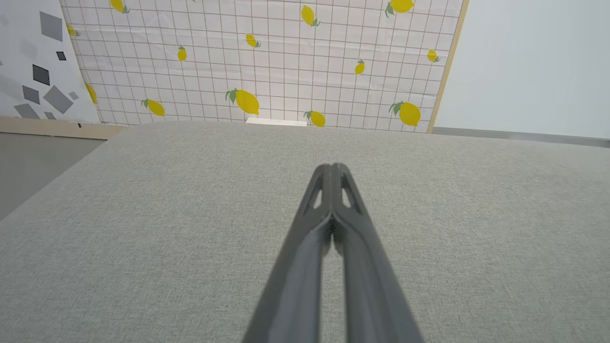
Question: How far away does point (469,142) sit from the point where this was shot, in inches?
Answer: roughly 18.3 inches

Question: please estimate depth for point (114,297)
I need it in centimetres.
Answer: roughly 22.9 centimetres

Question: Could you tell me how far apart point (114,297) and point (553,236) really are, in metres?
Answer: roughly 0.425 metres

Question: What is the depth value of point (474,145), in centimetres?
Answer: roughly 45.5 centimetres

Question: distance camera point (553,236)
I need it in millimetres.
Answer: roughly 282 millimetres

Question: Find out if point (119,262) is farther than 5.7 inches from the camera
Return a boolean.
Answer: true

